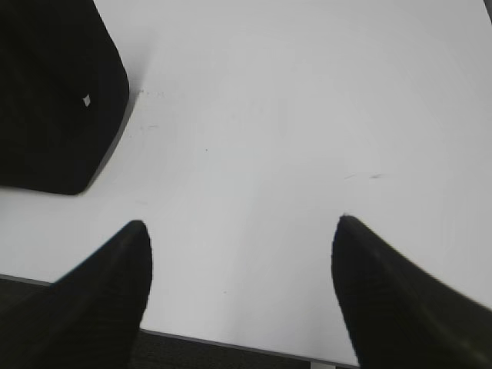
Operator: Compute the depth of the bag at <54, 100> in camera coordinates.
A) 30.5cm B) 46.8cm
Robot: A
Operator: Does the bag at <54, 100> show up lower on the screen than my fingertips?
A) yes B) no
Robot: B
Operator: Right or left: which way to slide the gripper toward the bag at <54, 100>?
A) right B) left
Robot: B
